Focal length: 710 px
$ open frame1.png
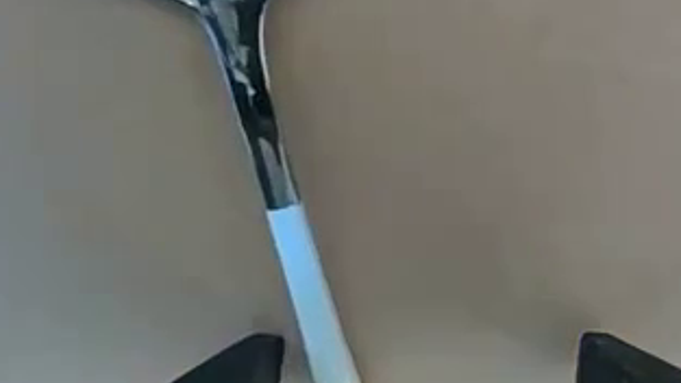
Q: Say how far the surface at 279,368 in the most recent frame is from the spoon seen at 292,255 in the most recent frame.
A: Best guess: 1.9 centimeters.
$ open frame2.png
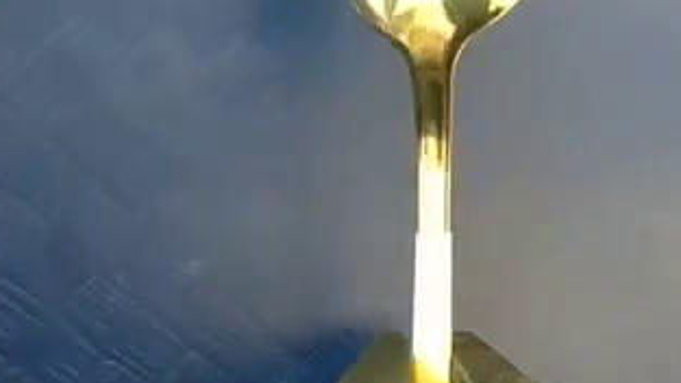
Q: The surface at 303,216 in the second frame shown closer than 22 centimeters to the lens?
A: Yep.
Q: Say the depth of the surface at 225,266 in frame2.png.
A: Close to 11.6 centimeters.
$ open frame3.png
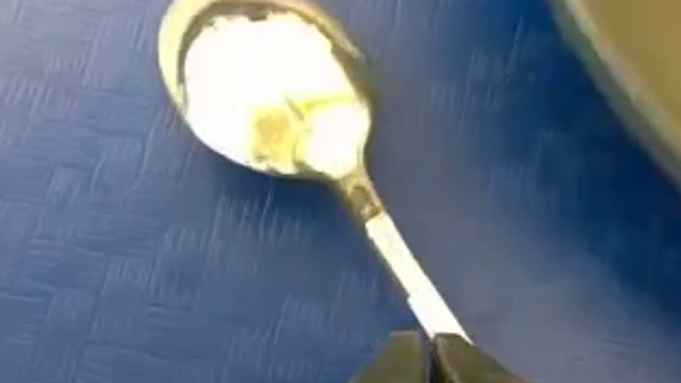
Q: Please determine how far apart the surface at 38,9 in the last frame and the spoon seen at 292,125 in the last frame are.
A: ~6.6 centimeters
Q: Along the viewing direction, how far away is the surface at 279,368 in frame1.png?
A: 11.2 centimeters from the camera.
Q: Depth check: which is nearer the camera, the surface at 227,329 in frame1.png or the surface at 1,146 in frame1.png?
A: The surface at 1,146 in frame1.png is nearer.
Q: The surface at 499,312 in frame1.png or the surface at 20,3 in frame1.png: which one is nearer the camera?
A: Should be the surface at 20,3 in frame1.png.
